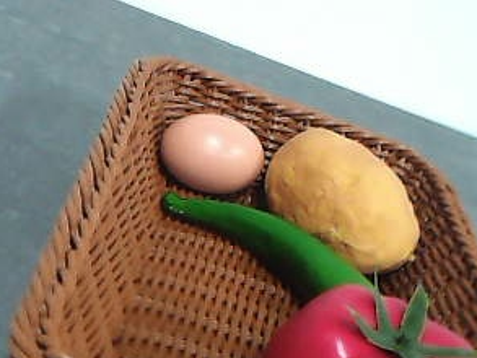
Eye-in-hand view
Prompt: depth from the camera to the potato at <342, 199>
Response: 37.1 centimeters

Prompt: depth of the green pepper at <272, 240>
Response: 36.5 centimeters

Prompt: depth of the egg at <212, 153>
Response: 39.4 centimeters

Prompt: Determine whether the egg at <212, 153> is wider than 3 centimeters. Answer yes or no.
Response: yes

